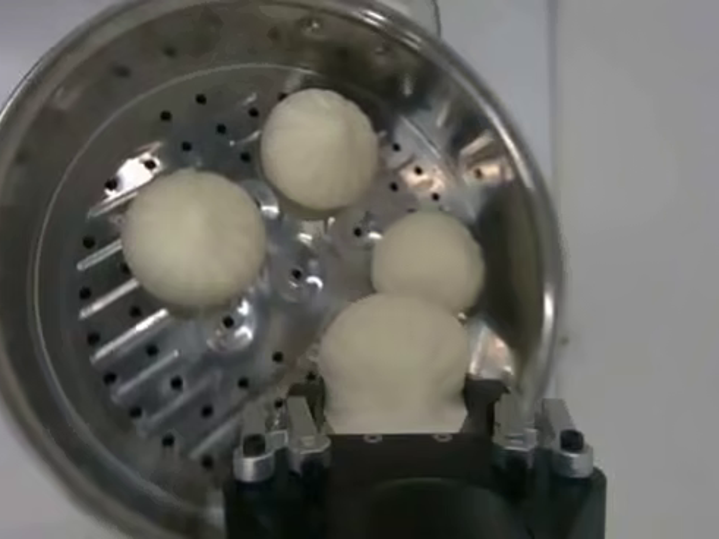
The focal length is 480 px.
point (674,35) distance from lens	47.0 centimeters
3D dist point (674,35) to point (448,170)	33.1 centimeters
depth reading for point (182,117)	30.2 centimeters
